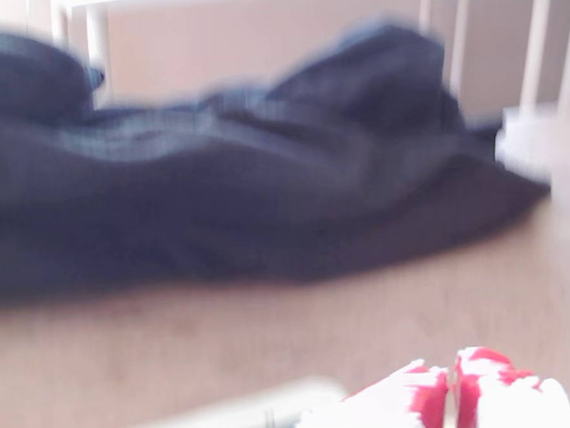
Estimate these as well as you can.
In this image, the depth of the surface at (98, 325) is roughly forty-three centimetres.
The camera is separated from the surface at (229, 401) by thirty-eight centimetres.
The estimated depth of the surface at (296, 403) from the camera is thirty-eight centimetres.
Measured from the camera, the surface at (139, 183) is forty-three centimetres away.
